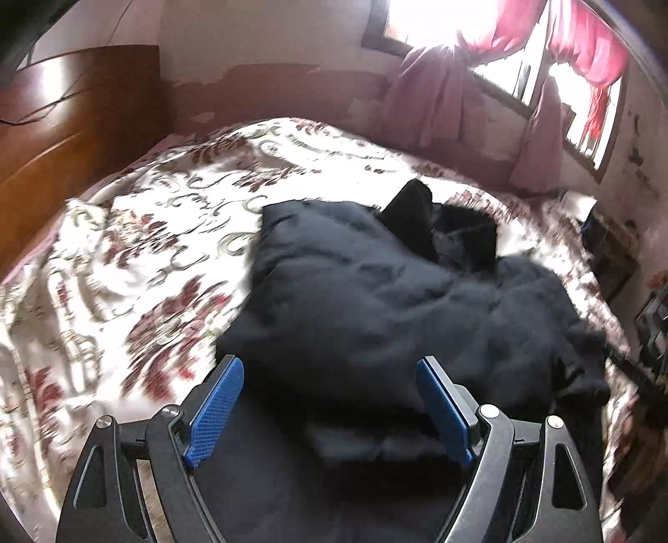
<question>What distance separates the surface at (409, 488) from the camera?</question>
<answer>14.1 cm</answer>
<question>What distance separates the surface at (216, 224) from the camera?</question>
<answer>35.9 cm</answer>
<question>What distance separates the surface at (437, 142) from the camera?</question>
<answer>96.6 cm</answer>
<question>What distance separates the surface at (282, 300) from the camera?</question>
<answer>21.1 cm</answer>
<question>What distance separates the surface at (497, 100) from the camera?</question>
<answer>81.6 cm</answer>
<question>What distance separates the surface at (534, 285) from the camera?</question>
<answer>34.0 cm</answer>
